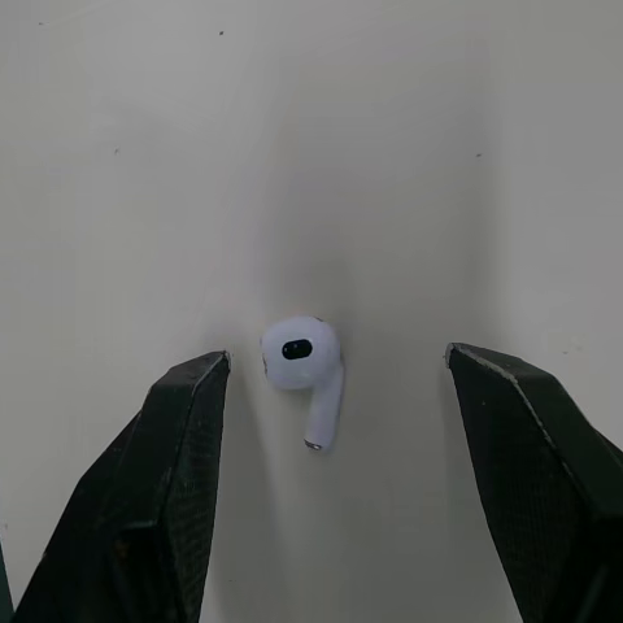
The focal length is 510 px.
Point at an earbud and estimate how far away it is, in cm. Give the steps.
Pixel: (300, 347)
Opposite edges: (295, 317), (318, 450)
Apparent size = sqrt((318 - 295)^2 + (450 - 317)^2) = 135 px
Physical size ≈ 3.0 cm
Depth = focal length * physical size / apparent size = 510 * 3.0 / 135 = 11.3 cm
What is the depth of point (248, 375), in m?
0.110
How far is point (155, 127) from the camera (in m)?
0.103
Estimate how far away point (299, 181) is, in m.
0.105
